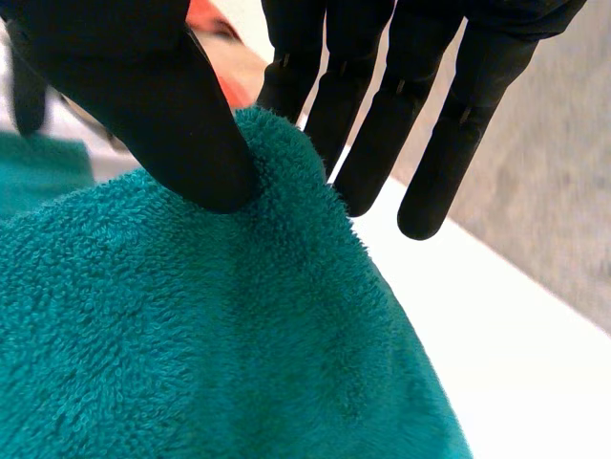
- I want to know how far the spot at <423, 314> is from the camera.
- approx. 39.1 centimeters
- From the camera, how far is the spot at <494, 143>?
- approx. 59.6 centimeters
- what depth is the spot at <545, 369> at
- approx. 38.9 centimeters
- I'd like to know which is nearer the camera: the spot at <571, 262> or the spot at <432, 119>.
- the spot at <571, 262>
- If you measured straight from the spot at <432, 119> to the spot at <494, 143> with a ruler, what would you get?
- approx. 13.9 centimeters
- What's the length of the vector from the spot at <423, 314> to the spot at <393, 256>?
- approx. 9.7 centimeters
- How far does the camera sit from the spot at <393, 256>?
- approx. 47.1 centimeters
